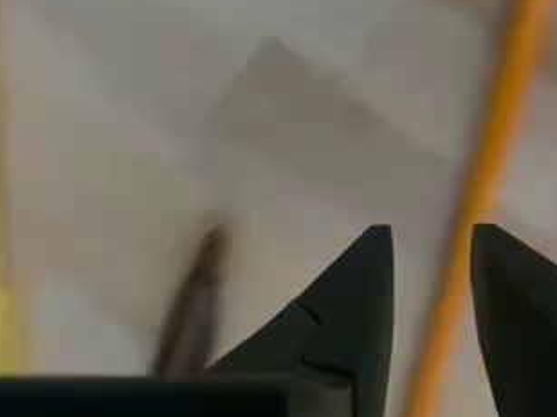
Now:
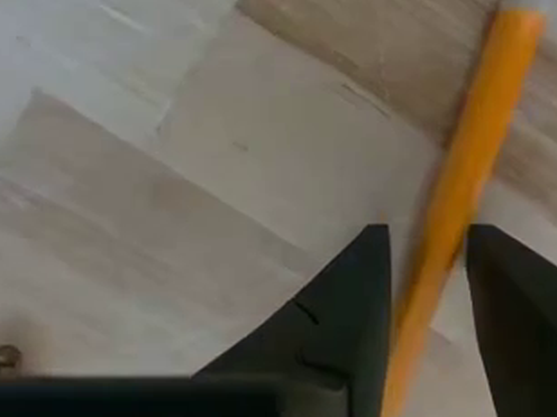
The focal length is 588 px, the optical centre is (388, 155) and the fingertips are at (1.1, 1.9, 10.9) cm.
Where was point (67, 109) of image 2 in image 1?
[290, 53]
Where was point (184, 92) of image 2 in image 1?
[371, 40]
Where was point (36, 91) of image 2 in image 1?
[272, 39]
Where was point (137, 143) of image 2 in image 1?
[333, 77]
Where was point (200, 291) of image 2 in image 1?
[359, 195]
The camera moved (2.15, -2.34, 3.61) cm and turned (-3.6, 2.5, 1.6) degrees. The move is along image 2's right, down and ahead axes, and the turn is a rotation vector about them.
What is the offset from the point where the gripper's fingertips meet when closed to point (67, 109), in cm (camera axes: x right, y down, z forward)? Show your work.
In image 1: (290, 53)
Lens distortion: small
Without the rotation = (290, 53) rotated by (3.6, -2.5, -1.6) degrees = (259, 17)
Parallax in x = 259 - 67 = 192 px
Pixels from centre = 259 - 388 = -129 px
Depth = (focal length * move right - pixels from centre * move ahead) / parallax = (588 * 2.15 - (-129) * 3.61) / 192 = (1264.2 - (-465.69)) / 192 = 1729.89 / 192 = 9.0 cm
Right of the camera = (x - centre x) * depth / focal length = (67 - 388) * 9.0 / 588 = -4.9 cm
Down from the camera = (y - centre y) * depth / focal length = (109 - 155) * 9.0 / 588 = -0.7 cm
From the fingertips = (right, down, depth) - fingertips = (-4.9, -0.7, 9.0) - (1.1, 1.9, 10.9) = (-6.0, -2.6, -1.9) cm
Between the fingers? no
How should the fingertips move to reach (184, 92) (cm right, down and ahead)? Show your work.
In image 1: (371, 40)
Lens distortion: small
Without the rotation = (371, 40) rotated by (3.6, -2.5, -1.6) degrees = (341, 2)
Parallax in x = 341 - 184 = 157 px
Pixels from centre = 341 - 388 = -47 px
Depth = (focal length * move right - pixels from centre * move ahead) / parallax = (588 * 2.15 - (-47) * 3.61) / 157 = (1264.2 - (-169.67)) / 157 = 1433.87 / 157 = 9.1 cm
Right of the camera = (x - centre x) * depth / focal length = (184 - 388) * 9.1 / 588 = -3.2 cm
Down from the camera = (y - centre y) * depth / focal length = (92 - 155) * 9.1 / 588 = -1.0 cm
From the fingertips = (right, down, depth) - fingertips = (-3.2, -1.0, 9.1) - (1.1, 1.9, 10.9) = (-4.3, -2.9, -1.8) cm
Between the fingers? no
